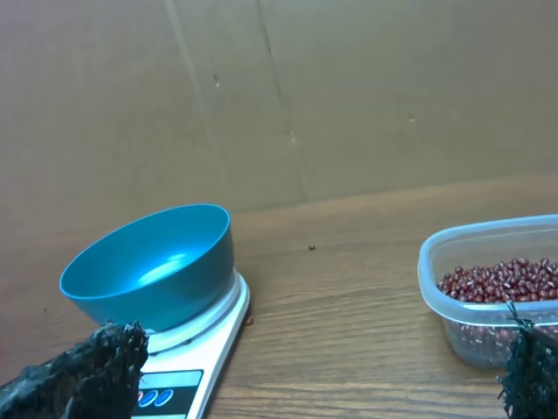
A vertical line starts at the photo's centre and slides sideways. To cross the white scale seen at x=190, y=348 before reaching a side edge, which way should it slide, right or left?
Left.
Which way should the camera pan to bring the white scale seen at x=190, y=348 to the centre of the view, right or left?
Left.
If this photo were printed as a transparency, would the blue bowl seen at x=151, y=292 appear on the right or left when viewed face-up?
Left.
